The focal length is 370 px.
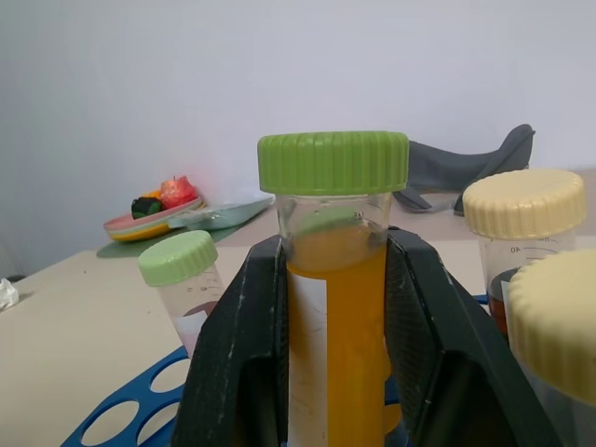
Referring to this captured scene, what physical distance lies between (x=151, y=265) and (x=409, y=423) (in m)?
0.117

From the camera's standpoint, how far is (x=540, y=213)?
0.102 m

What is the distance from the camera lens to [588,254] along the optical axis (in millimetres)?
86

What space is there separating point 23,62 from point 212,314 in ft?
3.543

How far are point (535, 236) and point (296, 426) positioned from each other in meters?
0.084

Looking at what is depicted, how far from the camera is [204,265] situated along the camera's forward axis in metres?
0.159

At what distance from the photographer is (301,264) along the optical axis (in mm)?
78

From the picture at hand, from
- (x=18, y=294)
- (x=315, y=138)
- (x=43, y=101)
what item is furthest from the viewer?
(x=43, y=101)

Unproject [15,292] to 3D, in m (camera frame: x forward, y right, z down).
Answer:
(0.559, -0.425, 0.113)

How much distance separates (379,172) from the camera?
70 mm

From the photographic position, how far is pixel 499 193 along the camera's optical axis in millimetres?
113

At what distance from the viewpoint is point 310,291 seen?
0.077m

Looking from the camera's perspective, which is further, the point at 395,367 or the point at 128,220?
the point at 128,220

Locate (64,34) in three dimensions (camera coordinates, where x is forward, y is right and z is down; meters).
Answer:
(0.791, -0.492, -0.402)

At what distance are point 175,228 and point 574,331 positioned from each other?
714 mm

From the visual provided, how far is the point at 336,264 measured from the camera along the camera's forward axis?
0.075m

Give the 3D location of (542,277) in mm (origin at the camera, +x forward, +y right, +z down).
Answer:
(83, 58, 13)

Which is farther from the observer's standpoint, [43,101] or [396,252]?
[43,101]

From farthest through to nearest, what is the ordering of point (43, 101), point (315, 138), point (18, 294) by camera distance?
1. point (43, 101)
2. point (18, 294)
3. point (315, 138)

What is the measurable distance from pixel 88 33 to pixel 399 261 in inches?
36.37

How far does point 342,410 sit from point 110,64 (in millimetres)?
885

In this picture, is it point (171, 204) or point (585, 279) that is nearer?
point (585, 279)

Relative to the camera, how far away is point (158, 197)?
0.790 meters
